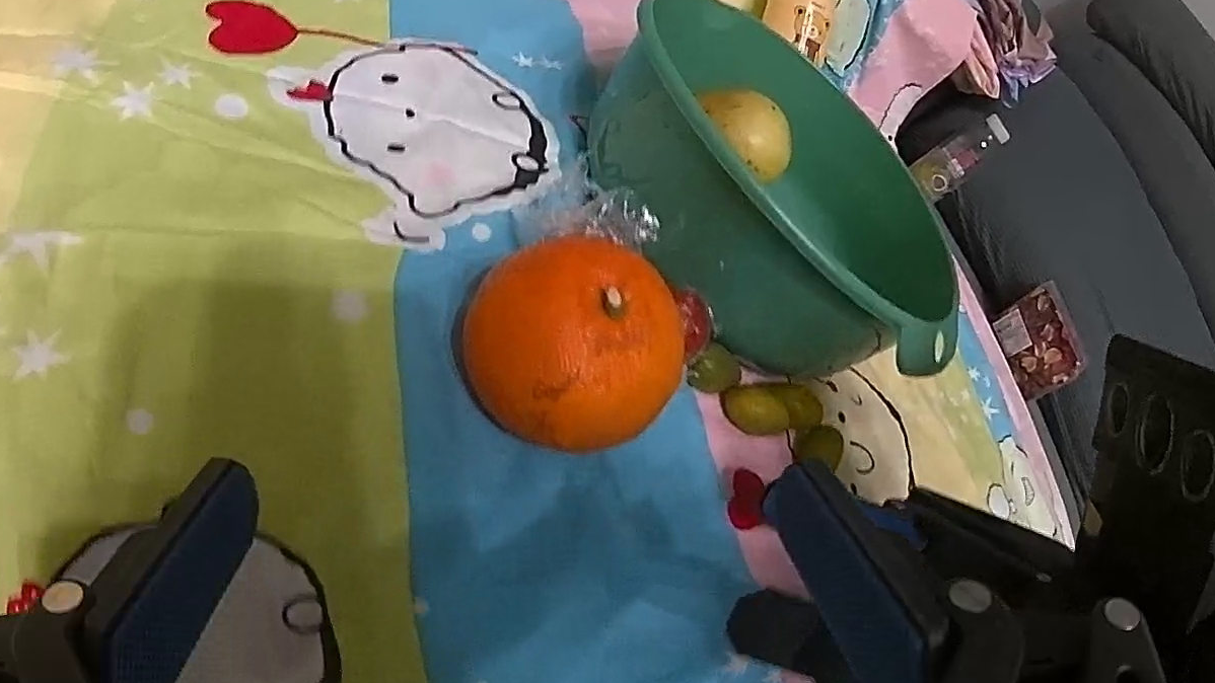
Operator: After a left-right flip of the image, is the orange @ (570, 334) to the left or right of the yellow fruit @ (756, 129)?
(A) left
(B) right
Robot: B
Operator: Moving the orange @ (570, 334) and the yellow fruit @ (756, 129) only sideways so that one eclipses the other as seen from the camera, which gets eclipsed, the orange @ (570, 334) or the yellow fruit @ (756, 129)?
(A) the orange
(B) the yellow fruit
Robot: B
